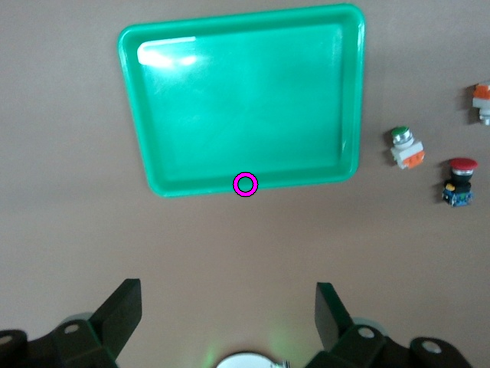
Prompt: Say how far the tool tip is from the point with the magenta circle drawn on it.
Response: about 13.0 inches

